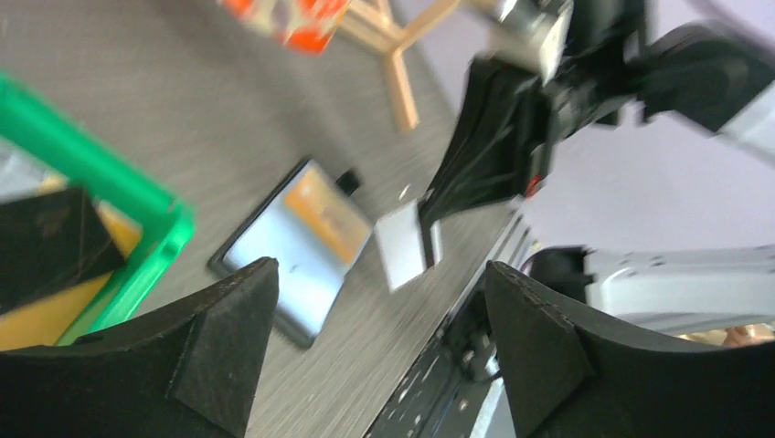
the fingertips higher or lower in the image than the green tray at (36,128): Lower
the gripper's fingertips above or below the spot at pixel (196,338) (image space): Above
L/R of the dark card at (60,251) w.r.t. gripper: Left
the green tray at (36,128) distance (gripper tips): 195 millimeters
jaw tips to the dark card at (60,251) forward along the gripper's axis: 34 millimeters
